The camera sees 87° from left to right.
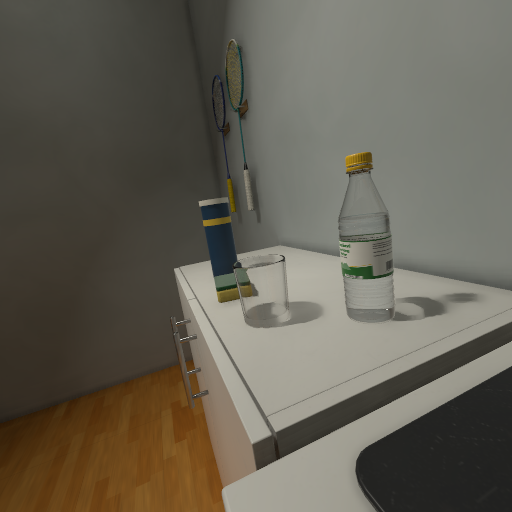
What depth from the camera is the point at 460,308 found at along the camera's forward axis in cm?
35.7

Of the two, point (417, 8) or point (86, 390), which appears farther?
point (86, 390)

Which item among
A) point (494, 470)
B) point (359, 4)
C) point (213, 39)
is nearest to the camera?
point (494, 470)

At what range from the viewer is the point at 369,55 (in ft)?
1.721

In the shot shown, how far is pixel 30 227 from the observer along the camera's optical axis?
4.719 ft

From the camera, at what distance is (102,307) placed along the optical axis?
161.1 centimetres

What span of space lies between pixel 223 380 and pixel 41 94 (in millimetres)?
1813

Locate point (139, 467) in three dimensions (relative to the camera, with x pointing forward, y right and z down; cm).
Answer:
(110.0, -47.6, 86.5)

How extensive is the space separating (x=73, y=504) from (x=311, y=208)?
1366 millimetres

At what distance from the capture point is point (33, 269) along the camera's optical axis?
57.71 inches

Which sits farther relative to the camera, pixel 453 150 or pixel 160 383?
pixel 160 383

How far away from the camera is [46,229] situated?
1.465 meters

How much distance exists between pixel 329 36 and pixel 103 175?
54.46 inches

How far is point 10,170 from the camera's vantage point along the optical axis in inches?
54.31

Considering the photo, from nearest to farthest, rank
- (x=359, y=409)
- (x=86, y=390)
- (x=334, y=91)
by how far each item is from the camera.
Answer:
(x=359, y=409)
(x=334, y=91)
(x=86, y=390)

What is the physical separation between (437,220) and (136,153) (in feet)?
5.235

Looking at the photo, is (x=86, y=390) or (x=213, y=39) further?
(x=86, y=390)

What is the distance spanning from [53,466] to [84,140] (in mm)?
1580

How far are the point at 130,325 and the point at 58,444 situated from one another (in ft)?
2.073

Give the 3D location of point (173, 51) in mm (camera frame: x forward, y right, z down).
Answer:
(1578, -484, -1200)

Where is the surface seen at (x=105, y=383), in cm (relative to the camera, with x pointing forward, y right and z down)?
(167.0, -93.4, 79.2)

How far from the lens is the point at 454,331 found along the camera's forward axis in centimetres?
30.7

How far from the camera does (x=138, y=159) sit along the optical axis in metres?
1.582
